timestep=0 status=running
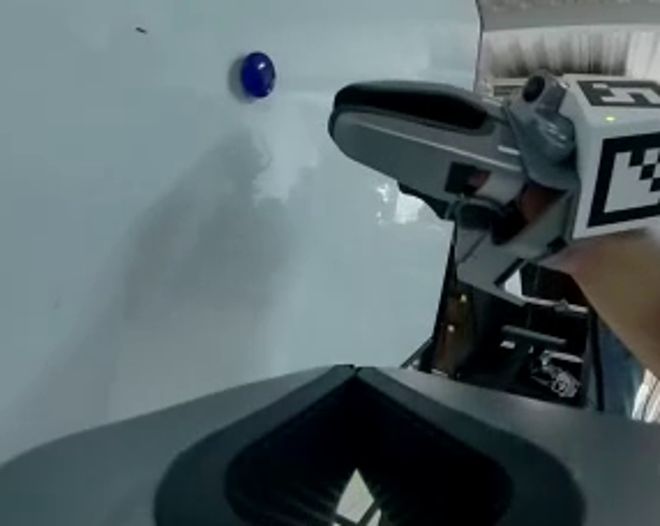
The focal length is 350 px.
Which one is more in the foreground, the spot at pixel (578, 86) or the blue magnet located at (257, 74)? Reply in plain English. Of the spot at pixel (578, 86) and the blue magnet located at (257, 74), nearest the camera position is the spot at pixel (578, 86).
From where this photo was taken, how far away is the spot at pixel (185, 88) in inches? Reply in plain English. The distance between the lens and the spot at pixel (185, 88) is 6.6 inches.
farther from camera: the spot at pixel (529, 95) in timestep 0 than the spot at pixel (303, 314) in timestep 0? nope
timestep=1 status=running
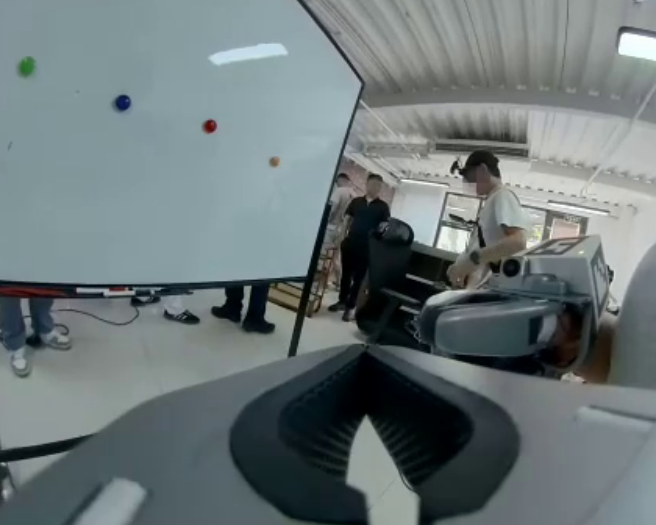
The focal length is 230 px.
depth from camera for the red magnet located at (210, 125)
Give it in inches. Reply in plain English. From where the picture was taken, the red magnet located at (210, 125) is about 18.9 inches away.
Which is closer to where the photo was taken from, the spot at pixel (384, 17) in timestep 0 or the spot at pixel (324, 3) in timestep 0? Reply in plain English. Of the two, the spot at pixel (384, 17) in timestep 0 and the spot at pixel (324, 3) in timestep 0, the one nearest the camera is the spot at pixel (324, 3) in timestep 0.
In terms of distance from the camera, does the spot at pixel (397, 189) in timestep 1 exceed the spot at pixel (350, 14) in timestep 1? yep
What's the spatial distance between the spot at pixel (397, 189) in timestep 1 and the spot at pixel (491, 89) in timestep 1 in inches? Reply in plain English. A string stretched from the spot at pixel (397, 189) in timestep 1 to the spot at pixel (491, 89) in timestep 1 would measure 110.6 inches.
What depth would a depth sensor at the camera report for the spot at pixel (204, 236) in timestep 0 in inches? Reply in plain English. The range from the camera to the spot at pixel (204, 236) in timestep 0 is 8.4 inches.
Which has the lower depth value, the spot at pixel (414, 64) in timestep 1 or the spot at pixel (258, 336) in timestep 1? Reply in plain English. From the camera's viewpoint, the closer of the spot at pixel (414, 64) in timestep 1 and the spot at pixel (258, 336) in timestep 1 is the spot at pixel (258, 336) in timestep 1.
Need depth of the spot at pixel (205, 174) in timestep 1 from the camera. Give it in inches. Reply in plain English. The camera sees the spot at pixel (205, 174) in timestep 1 at a depth of 20.5 inches.
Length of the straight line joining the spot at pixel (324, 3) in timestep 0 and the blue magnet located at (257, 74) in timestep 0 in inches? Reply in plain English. The real-world distance between the spot at pixel (324, 3) in timestep 0 and the blue magnet located at (257, 74) in timestep 0 is approximately 4.4 inches.
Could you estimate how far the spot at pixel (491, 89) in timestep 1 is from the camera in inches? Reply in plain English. The distance between the lens and the spot at pixel (491, 89) in timestep 1 is 70.6 inches.
